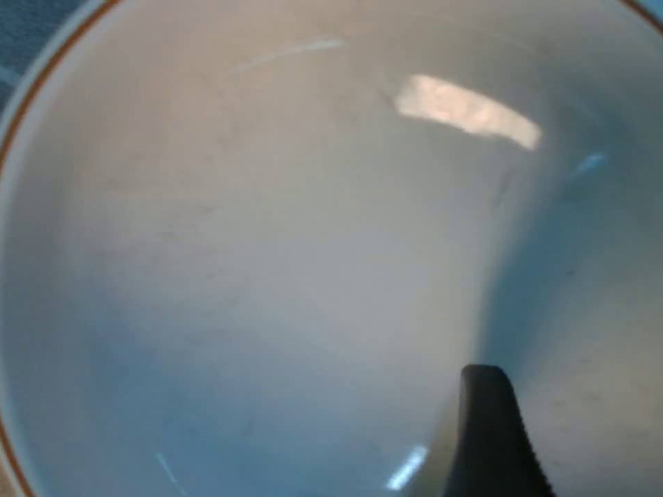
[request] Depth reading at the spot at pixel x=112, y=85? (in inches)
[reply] 5.0 in
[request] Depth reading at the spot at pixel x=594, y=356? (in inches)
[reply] 4.8 in
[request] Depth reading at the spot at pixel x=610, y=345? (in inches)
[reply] 4.8 in
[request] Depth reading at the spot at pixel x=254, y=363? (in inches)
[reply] 5.2 in
